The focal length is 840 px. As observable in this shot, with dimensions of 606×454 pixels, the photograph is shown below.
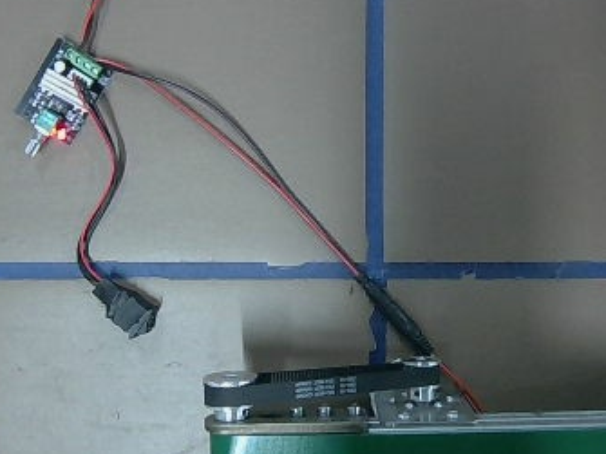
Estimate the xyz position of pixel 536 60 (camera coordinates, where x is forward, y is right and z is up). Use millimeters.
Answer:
(473, 131, 93)

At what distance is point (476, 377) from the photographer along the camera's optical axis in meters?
0.483

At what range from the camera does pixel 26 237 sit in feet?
1.594

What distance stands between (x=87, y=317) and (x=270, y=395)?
132 mm

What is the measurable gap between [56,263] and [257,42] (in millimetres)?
172

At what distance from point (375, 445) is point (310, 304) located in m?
0.101

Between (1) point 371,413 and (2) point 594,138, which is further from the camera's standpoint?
(2) point 594,138

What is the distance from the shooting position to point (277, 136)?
479 millimetres

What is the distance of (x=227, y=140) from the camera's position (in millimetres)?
480

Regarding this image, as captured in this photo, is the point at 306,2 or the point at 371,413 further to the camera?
the point at 306,2

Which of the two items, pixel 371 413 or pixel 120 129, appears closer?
pixel 371 413

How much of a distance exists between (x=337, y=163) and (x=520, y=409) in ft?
0.581

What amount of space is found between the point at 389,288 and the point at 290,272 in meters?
0.058

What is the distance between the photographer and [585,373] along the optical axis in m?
0.481

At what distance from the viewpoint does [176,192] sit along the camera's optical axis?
482 mm

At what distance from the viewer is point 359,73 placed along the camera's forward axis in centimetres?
47.6

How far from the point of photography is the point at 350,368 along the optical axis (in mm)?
440

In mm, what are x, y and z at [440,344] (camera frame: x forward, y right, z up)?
(482, 79, -68)

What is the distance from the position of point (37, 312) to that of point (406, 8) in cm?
27.4

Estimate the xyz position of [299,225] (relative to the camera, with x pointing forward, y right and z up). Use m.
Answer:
(0.481, -0.002, 0.001)

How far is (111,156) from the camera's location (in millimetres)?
482
